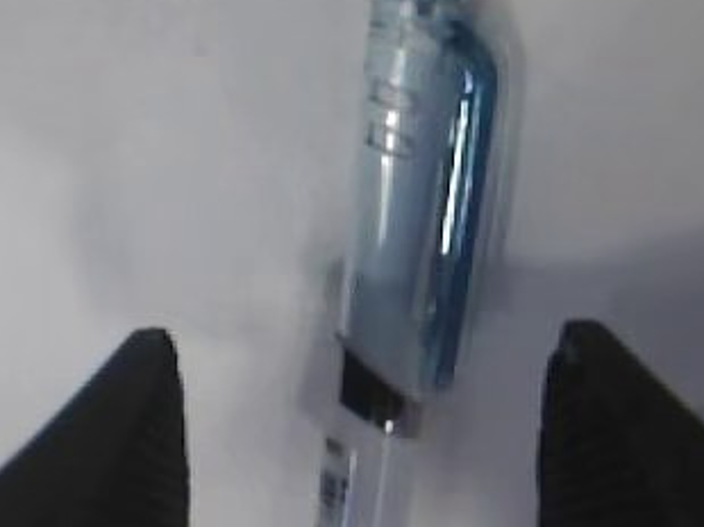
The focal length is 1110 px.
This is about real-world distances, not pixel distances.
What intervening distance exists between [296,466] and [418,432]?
0.73 inches

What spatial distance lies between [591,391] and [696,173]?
0.138ft

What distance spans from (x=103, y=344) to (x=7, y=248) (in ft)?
0.057

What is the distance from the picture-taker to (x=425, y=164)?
0.420 ft

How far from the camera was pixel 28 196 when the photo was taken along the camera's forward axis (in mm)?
145

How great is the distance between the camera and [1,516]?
0.278ft

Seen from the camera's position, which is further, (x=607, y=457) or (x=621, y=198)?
(x=621, y=198)

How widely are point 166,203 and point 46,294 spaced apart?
2.0 centimetres

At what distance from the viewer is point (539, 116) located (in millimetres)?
133

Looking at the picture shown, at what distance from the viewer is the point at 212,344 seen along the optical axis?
0.145 metres

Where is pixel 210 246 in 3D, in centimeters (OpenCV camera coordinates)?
(-1.8, -0.2, 14.3)

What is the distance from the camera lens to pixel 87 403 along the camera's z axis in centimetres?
10.1

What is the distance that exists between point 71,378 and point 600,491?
0.076 m

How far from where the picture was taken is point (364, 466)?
0.135 m

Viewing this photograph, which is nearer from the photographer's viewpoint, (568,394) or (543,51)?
(568,394)

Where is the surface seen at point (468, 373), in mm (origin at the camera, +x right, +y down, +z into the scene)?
(15, 14, 142)

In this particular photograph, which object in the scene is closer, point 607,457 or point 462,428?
point 607,457

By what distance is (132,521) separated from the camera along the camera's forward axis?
0.325ft

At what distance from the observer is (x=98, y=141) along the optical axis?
14.2 centimetres

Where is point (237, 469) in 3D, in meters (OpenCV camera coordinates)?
(-0.015, 0.026, 0.149)

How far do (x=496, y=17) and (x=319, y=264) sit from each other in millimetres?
38
